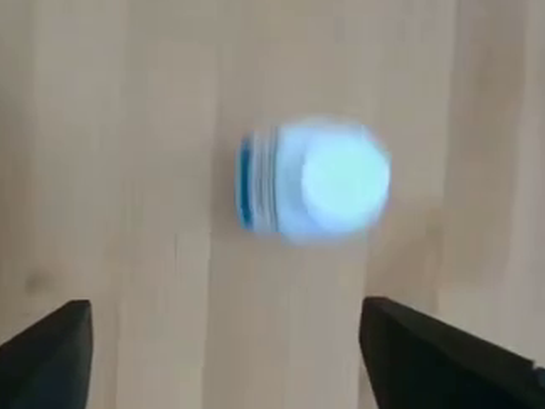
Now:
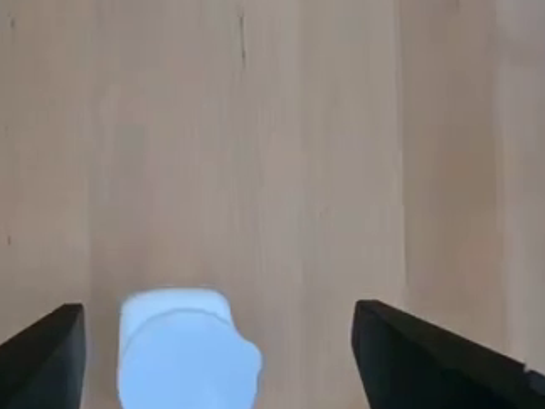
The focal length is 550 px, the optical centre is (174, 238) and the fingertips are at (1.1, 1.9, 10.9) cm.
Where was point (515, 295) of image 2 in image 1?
[523, 161]
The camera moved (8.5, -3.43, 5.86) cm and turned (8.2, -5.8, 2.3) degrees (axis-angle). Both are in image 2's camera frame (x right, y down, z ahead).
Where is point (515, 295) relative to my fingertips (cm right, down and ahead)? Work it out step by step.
Match in image 1: (523, 161)
Lens distortion: small
With the camera's turn undone = (523, 161) rotated by (-8.2, 5.8, -2.3) degrees = (600, 222)
Disparity in x = 600 - 515 = 85 px
Pixels from centre = 600 - 174 = 426 px
Depth = (focal length · move right - pixels from centre · move ahead) / disparity = (550 · 8.5 - 426 · 5.86) / 85 = (4675 - 2496.36) / 85 = 2178.64 / 85 = 25.6 cm
Right of the camera ≈ 16.1 cm
Down from the camera ≈ 2.7 cm
From the fingertips = (right, down, depth) - fingertips = (16.1, 2.7, 25.6) - (1.1, 1.9, 10.9) = (15.0, 0.8, 14.7) cm
Is that point where the fingertips would close? no
